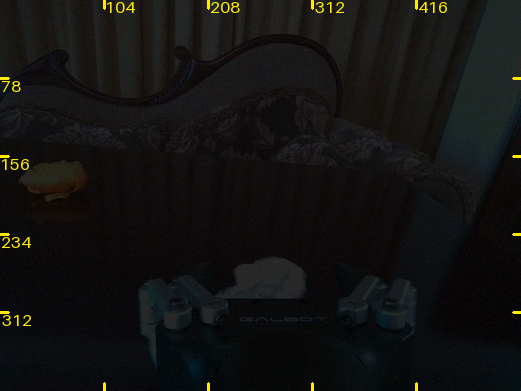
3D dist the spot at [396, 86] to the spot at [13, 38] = 2.39 m.
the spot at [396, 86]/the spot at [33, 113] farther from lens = The spot at [396, 86].
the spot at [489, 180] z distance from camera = 1.52 m.
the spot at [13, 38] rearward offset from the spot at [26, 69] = 0.41 m.
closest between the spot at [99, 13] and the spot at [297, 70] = The spot at [297, 70].
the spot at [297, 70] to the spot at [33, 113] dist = 1.17 m.
